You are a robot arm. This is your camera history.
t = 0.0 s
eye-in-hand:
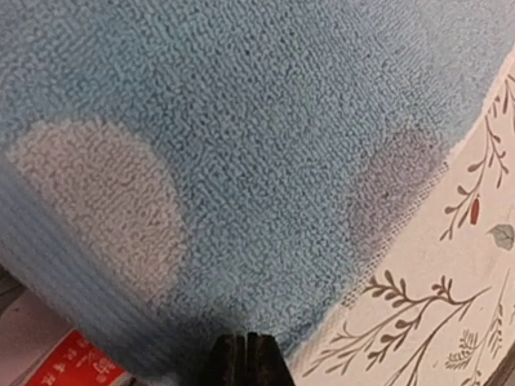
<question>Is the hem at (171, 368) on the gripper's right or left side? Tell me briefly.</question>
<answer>Left, that's it.</answer>
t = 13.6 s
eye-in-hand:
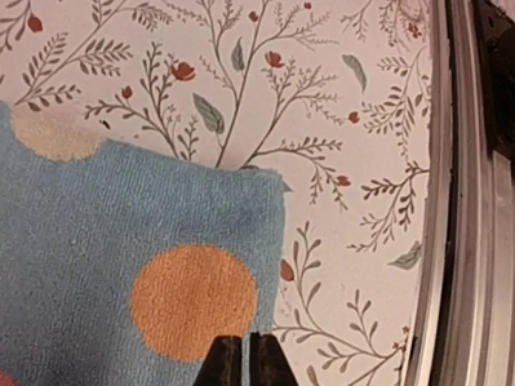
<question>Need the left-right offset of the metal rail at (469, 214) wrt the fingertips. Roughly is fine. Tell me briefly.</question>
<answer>From here, 6 inches right.</answer>
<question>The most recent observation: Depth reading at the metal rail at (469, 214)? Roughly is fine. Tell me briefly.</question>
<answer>About 10 inches from the camera.</answer>
